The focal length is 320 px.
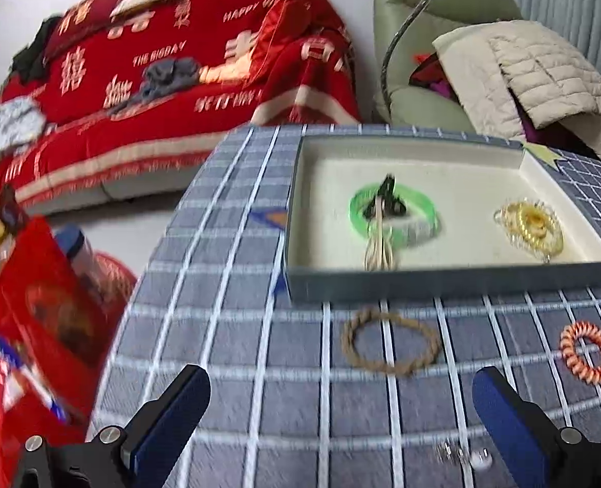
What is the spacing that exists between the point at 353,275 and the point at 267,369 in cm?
7.8

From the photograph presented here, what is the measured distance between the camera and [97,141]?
101.2 centimetres

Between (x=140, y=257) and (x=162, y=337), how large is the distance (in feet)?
3.426

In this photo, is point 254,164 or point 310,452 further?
point 254,164

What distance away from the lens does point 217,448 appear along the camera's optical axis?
0.474ft

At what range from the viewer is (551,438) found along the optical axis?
1.96 inches

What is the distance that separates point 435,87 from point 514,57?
283 millimetres

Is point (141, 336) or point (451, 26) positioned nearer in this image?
point (141, 336)

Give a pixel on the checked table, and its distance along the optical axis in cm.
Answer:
(244, 439), 14.8 cm

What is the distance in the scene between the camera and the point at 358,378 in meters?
0.170

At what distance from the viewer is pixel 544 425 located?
0.180ft

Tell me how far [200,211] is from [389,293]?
0.199m

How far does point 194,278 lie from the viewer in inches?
9.48

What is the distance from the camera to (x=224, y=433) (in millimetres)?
151

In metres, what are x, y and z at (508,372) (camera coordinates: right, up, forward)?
(0.130, -0.079, 0.156)

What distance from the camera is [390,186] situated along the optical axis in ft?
0.833

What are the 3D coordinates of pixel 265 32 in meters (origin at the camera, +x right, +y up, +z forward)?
(-0.142, 0.734, 0.914)
